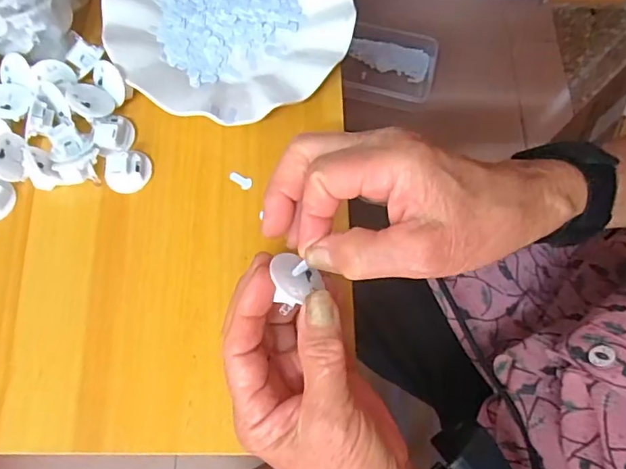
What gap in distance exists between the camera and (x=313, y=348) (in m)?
0.251

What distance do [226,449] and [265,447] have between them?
0.190 feet

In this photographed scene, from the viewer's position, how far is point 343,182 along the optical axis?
247 mm

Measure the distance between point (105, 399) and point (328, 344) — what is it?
152 mm

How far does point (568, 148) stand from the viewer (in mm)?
283

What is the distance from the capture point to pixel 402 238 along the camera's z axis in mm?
242

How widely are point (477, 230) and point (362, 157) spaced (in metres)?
0.063

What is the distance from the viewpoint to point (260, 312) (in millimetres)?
260

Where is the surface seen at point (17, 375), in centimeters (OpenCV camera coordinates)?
(-18.6, 8.9, 30.8)

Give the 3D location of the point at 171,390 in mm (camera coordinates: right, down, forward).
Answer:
(-88, 96, 310)

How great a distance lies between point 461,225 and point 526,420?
17.9cm

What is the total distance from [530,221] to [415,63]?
2.698ft

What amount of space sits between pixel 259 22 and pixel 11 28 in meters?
0.176

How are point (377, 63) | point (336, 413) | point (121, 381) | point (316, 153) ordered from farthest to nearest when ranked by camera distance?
point (377, 63) > point (121, 381) > point (316, 153) > point (336, 413)

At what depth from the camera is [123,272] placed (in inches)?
13.13

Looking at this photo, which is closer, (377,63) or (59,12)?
(59,12)

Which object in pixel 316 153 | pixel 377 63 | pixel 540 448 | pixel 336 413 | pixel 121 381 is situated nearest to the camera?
pixel 336 413

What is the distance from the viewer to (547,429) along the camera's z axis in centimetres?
33.8

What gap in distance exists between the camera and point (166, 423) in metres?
0.303

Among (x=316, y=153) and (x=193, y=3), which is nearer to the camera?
(x=316, y=153)

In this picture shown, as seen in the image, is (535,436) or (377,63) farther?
(377,63)

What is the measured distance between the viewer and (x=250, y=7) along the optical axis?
398 mm

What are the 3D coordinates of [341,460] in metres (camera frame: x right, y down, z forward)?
(0.013, 0.106, 0.241)
